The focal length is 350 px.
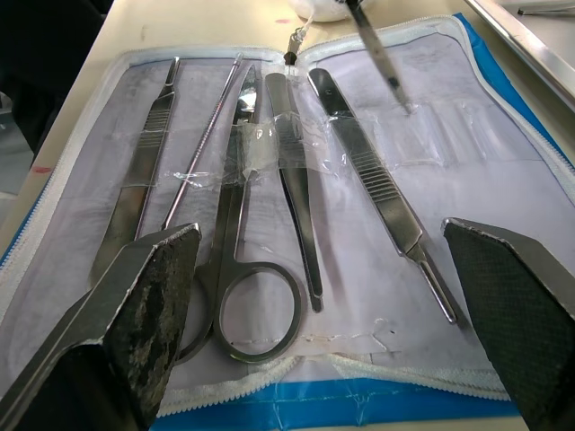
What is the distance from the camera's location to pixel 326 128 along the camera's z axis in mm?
127

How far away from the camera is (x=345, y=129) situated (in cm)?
12.6

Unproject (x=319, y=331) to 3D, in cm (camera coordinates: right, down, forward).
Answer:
(0.7, 2.9, 8.5)

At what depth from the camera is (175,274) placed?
87 millimetres

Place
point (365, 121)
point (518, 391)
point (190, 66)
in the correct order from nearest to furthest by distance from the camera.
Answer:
1. point (518, 391)
2. point (365, 121)
3. point (190, 66)

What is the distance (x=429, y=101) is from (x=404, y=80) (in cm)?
1.8

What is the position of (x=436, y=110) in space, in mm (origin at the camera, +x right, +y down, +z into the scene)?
(54, -37, 128)

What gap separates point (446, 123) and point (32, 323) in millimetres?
139

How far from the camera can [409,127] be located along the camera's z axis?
12.6 cm

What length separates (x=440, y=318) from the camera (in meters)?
0.083

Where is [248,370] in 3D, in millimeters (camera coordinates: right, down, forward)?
(-10, 38, 82)

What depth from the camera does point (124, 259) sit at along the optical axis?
0.064 metres

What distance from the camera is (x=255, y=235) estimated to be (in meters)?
0.103

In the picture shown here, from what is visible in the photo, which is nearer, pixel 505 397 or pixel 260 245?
pixel 505 397

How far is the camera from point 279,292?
92 millimetres

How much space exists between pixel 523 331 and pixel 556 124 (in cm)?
9.2

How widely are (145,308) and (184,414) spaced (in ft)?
0.089

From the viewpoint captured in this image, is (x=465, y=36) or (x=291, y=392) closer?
(x=291, y=392)

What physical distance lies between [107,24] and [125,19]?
0.012m

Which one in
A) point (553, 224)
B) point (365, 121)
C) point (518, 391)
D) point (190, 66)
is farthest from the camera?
point (190, 66)

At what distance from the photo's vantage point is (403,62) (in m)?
0.149

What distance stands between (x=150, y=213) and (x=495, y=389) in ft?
0.338

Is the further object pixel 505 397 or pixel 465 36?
pixel 465 36
